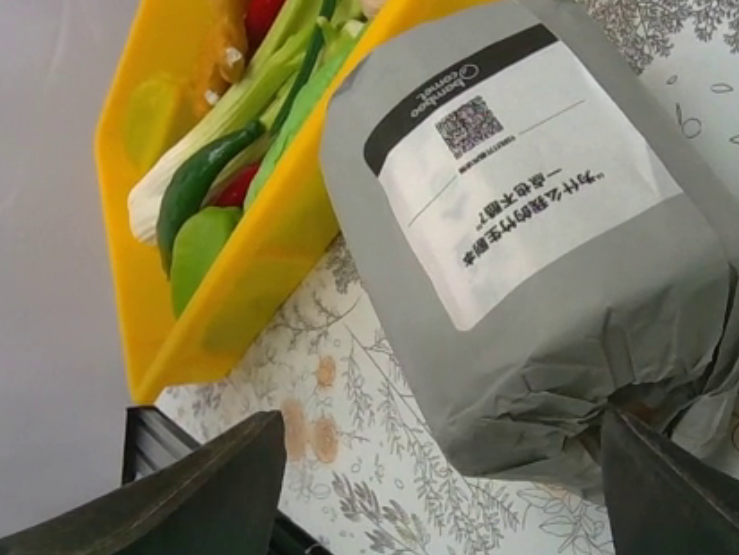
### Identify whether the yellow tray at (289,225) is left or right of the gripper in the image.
left

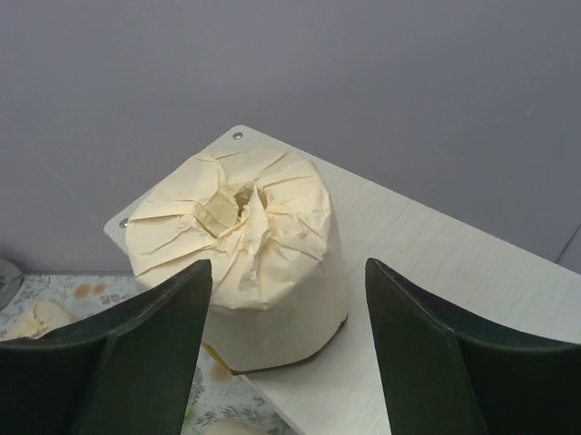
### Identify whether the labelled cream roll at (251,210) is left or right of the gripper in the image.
left

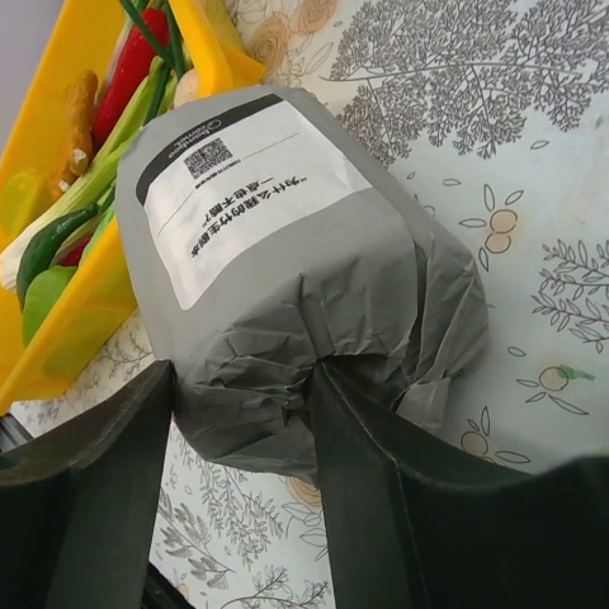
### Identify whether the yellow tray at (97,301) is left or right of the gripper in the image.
left

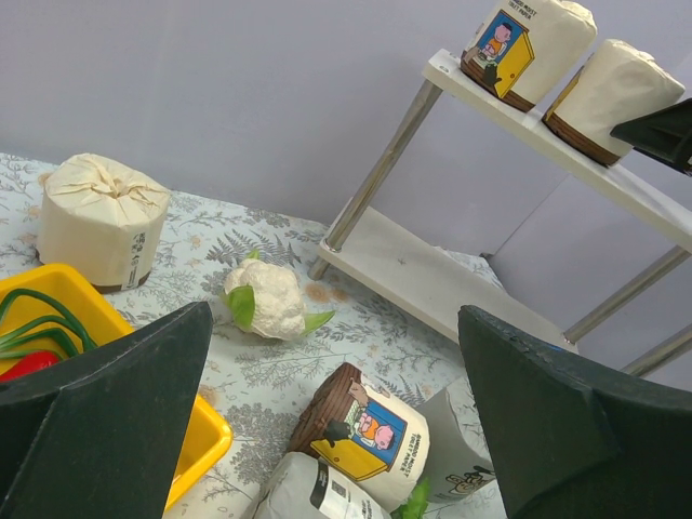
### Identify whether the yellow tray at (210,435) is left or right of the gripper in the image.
left

